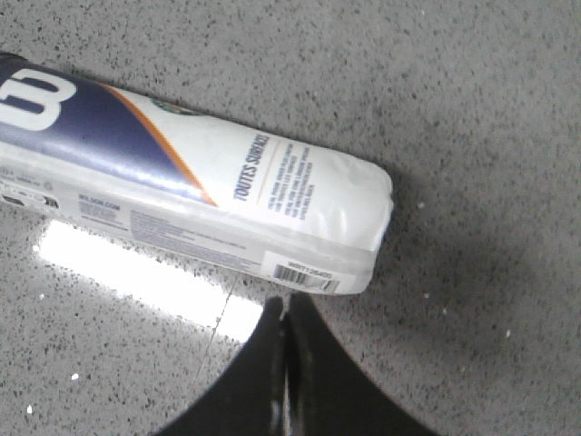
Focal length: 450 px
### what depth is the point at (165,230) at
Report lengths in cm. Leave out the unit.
20.8

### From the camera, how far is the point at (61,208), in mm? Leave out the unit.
219

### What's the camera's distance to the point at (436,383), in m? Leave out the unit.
0.268

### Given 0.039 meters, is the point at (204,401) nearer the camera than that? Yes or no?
No.

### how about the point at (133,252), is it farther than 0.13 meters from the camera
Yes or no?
Yes.

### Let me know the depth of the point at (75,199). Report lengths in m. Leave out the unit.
0.209

